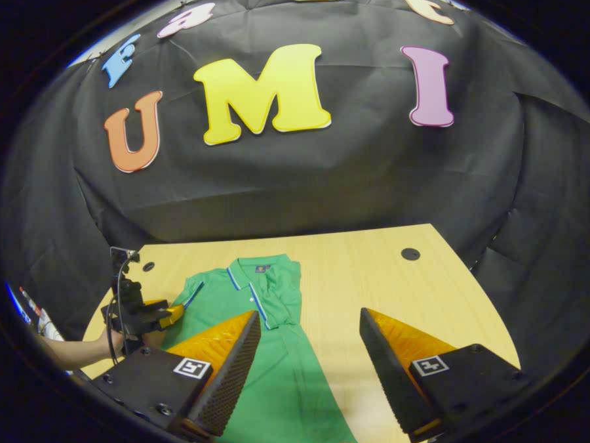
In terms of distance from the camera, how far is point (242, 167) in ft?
1.860

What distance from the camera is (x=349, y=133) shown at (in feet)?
1.667

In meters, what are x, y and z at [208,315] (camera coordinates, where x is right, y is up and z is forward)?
(-0.203, -0.241, 0.412)

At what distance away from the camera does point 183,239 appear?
71.1 centimetres

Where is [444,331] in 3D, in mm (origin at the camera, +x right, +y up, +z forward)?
(287, -242, 279)

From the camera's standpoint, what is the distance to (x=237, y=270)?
0.553 meters

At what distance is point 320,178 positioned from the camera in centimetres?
58.2

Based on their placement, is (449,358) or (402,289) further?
(402,289)

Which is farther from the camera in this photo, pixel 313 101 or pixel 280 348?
pixel 313 101

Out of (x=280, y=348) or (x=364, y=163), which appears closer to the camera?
(x=280, y=348)

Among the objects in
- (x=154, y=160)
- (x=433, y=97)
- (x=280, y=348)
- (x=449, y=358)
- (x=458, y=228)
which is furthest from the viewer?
(x=458, y=228)

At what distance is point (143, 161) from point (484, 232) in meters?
1.307

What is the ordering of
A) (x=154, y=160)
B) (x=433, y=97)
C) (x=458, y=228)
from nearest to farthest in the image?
(x=433, y=97) → (x=154, y=160) → (x=458, y=228)

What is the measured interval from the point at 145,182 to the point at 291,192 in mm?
496

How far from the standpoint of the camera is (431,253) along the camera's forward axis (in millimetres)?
505

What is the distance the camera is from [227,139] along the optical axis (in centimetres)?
52.2

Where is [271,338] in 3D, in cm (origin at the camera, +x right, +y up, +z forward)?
(-4.8, -25.0, 34.1)

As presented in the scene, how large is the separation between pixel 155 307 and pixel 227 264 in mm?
274

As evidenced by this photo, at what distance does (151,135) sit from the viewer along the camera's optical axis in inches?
19.02

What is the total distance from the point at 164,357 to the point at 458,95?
0.827m

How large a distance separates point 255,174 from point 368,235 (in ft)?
1.314

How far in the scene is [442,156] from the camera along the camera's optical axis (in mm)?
511

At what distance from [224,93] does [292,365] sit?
2.344 ft
